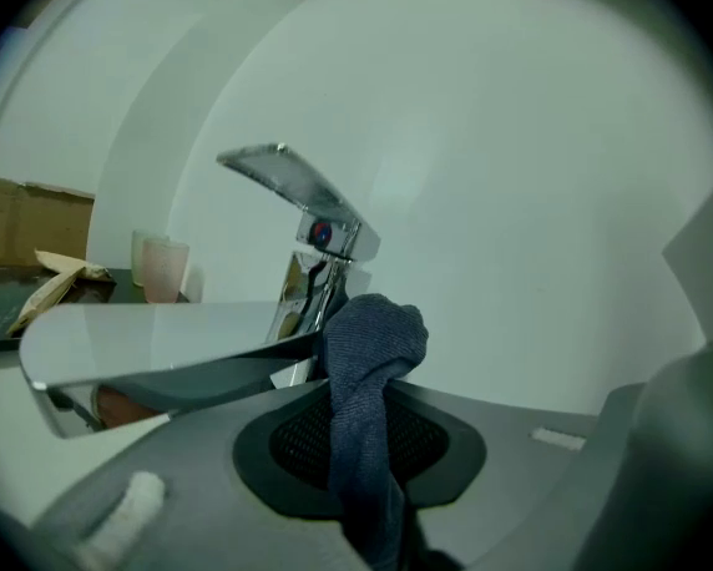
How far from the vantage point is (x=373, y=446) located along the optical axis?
7.7 centimetres

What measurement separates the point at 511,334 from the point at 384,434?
0.137 m

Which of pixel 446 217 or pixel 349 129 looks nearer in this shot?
pixel 446 217

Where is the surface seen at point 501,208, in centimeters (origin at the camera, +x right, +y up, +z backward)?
(12.9, 6.9, -13.8)

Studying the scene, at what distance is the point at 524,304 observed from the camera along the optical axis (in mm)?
131

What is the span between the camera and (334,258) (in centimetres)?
9.6

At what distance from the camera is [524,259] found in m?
0.132

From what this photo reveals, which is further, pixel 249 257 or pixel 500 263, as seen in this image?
pixel 249 257

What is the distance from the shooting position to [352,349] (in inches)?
3.44

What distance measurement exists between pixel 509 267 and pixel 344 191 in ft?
0.563

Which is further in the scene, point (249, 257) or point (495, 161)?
point (249, 257)

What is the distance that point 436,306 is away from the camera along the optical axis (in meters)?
0.157

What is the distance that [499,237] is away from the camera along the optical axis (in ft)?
0.458

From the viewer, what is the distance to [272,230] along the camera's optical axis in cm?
21.3

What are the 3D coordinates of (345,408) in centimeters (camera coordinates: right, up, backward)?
(-0.5, -6.0, -8.2)

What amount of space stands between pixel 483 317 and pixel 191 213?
0.482m

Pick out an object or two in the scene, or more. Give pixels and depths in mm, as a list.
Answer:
- dark blue cloth [373,349]: 89 mm

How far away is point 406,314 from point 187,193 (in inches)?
18.94
